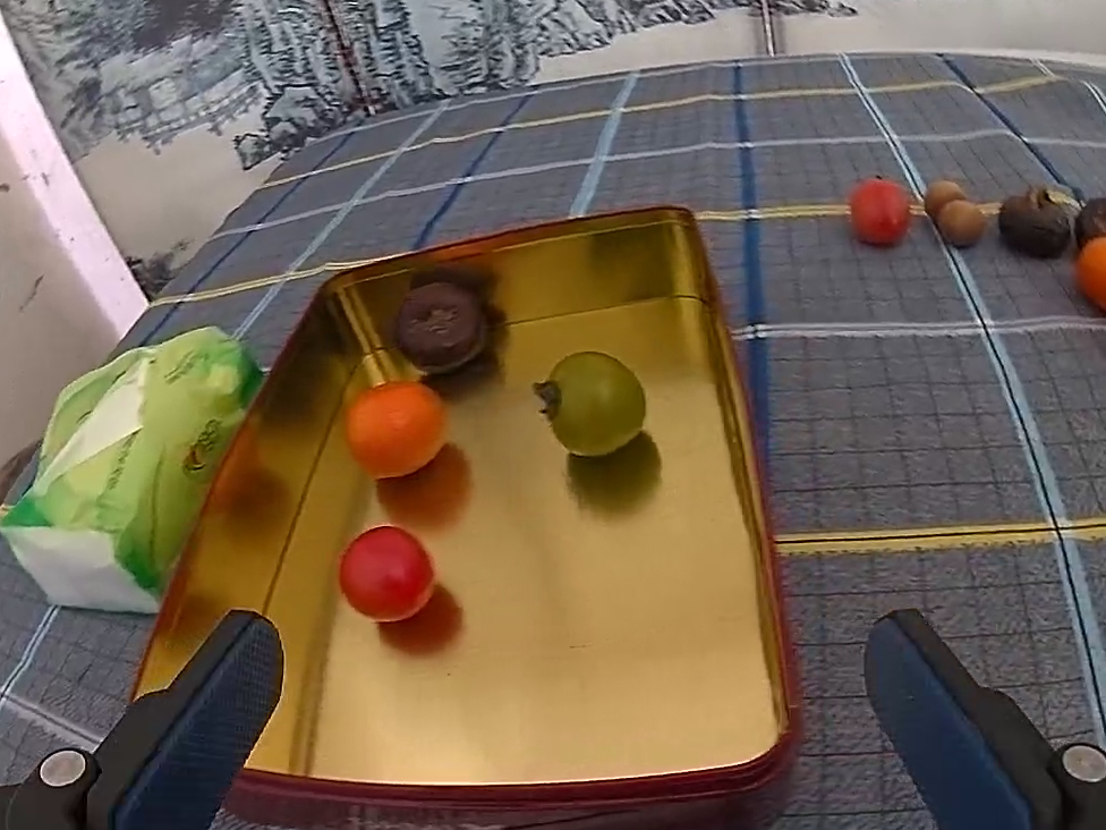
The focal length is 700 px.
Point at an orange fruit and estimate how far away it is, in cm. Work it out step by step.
Location: (399, 418)
Endpoints: (346, 434), (445, 424)
Size in pixels = sqrt((445 - 346)^2 + (434 - 424)^2) = 100 px
Physical size ≈ 3.8 cm
Depth = focal length * physical size / size in pixels = 700 * 3.8 / 100 = 26.6 cm
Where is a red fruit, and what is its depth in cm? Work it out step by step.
Location: (386, 573)
Endpoints: (352, 541), (421, 609)
Size in pixels = sqrt((421 - 352)^2 + (609 - 541)^2) = 97 px
Physical size ≈ 3.0 cm
Depth = focal length * physical size / size in pixels = 700 * 3.0 / 97 = 21.6 cm
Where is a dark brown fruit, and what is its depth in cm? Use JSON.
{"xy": [1035, 225], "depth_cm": 27.6}
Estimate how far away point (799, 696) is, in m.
0.125
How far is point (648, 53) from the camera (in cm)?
73.2
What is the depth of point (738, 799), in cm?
12.4
